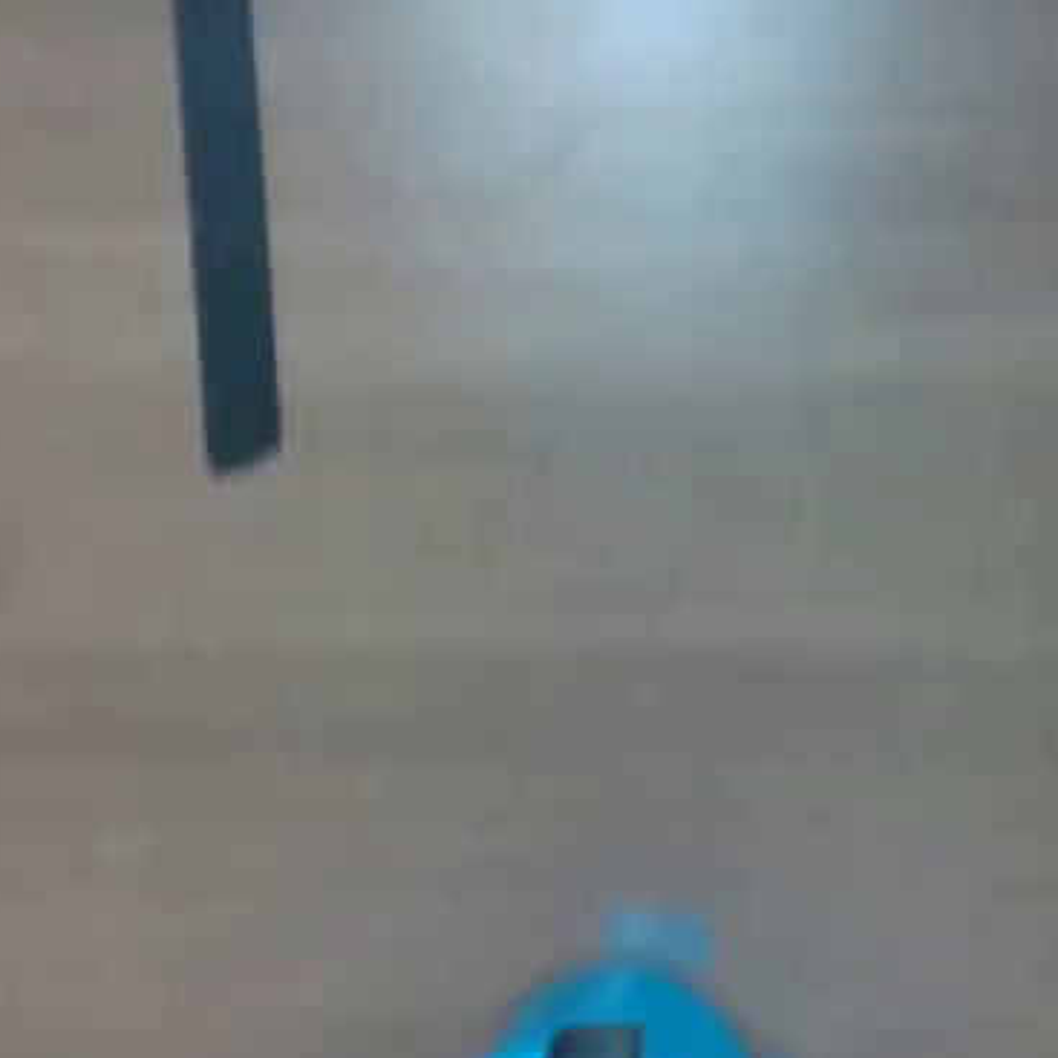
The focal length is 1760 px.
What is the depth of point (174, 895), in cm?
55.9
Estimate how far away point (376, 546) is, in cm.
53.7
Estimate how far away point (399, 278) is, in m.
0.524
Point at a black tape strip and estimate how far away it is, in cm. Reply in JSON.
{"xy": [226, 194], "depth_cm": 52.4}
